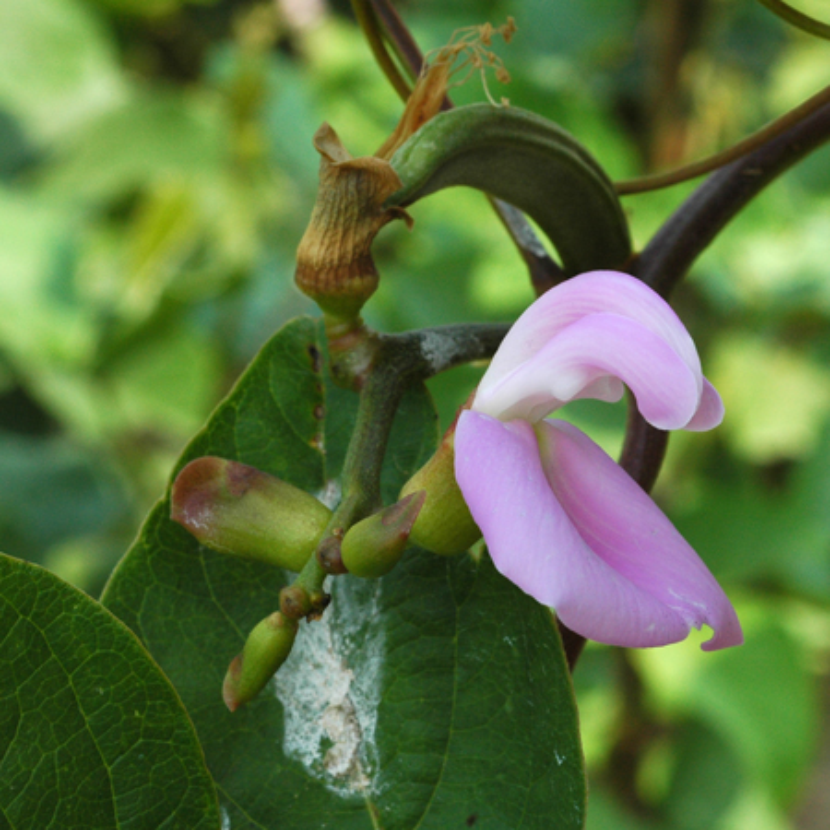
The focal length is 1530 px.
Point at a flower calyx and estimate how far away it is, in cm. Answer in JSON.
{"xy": [345, 227], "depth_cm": 11.2}
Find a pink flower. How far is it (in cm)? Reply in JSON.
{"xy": [578, 482], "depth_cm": 11.2}
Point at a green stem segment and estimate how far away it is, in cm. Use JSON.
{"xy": [377, 425], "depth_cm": 11.5}
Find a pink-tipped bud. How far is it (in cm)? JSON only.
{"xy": [248, 513], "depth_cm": 11.5}
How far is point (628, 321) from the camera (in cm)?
10.9
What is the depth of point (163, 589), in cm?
12.9
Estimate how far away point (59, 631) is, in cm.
11.9
